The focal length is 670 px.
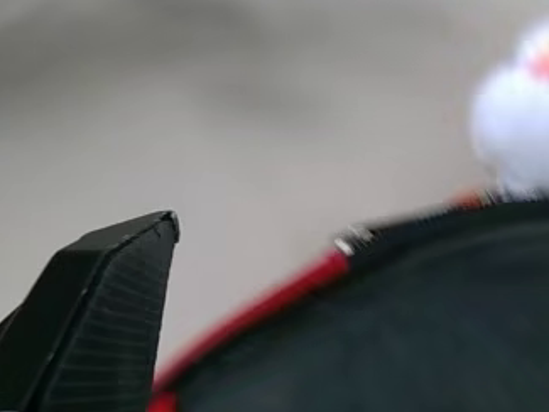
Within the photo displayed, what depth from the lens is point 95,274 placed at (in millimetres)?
77

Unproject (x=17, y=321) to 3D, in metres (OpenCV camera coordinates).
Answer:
(-0.026, 0.012, 0.071)

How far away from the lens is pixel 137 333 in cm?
8.7

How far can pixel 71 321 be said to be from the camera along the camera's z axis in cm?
7.0

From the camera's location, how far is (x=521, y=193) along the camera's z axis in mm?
184

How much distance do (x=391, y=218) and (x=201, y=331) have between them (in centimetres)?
6.5

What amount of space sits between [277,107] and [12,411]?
0.189 metres

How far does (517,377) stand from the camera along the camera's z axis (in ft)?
0.503

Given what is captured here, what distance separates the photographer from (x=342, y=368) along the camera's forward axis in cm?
16.2

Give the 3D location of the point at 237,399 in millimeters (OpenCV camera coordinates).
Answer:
(-9, 46, 162)

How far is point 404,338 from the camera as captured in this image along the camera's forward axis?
0.534 feet

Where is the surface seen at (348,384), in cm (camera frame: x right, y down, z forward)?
(1.8, 4.3, 16.0)

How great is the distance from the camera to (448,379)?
15.6cm

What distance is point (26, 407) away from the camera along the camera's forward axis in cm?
6.2

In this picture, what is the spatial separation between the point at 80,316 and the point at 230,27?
0.738 feet
